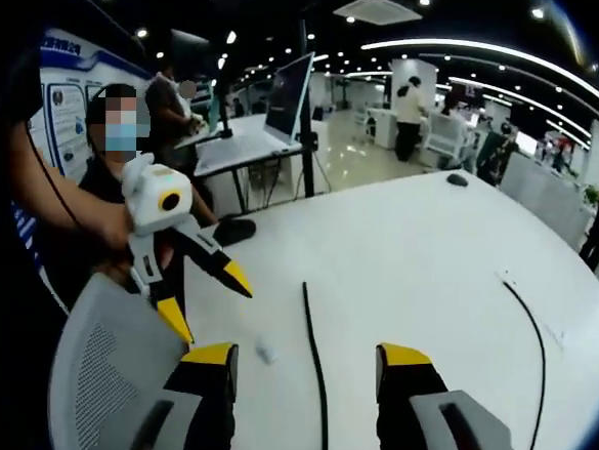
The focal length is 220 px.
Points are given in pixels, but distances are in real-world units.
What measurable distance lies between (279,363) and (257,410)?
0.072 meters

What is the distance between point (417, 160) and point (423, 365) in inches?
152.78

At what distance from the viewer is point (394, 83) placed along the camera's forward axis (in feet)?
14.152

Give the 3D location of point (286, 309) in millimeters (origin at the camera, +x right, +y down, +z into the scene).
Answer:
(-20, 127, 312)

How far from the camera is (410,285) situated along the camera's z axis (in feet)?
1.086

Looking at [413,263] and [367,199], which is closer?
[413,263]

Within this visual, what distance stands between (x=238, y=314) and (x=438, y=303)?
33.0 cm

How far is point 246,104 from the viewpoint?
14.390 feet

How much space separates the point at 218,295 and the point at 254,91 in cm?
522.1

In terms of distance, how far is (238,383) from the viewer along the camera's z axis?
8.35 inches

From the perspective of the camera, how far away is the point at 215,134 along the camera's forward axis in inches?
47.08

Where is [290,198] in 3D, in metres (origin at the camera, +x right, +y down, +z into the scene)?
(-0.088, -0.256, 2.069)

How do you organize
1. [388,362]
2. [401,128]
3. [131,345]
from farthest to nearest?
1. [401,128]
2. [131,345]
3. [388,362]

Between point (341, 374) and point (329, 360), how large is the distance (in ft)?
0.086

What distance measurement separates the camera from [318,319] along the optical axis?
11.60 inches

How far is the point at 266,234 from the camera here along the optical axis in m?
0.475

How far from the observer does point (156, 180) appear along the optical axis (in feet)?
0.596

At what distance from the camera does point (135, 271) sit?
17.6 centimetres

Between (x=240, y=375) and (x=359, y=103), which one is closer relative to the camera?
(x=240, y=375)

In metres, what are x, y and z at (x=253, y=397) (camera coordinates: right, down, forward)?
(-0.056, 0.208, 0.198)

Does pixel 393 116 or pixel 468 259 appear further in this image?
pixel 393 116

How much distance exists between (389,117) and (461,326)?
12.905 ft

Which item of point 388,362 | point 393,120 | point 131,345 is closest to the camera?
point 388,362
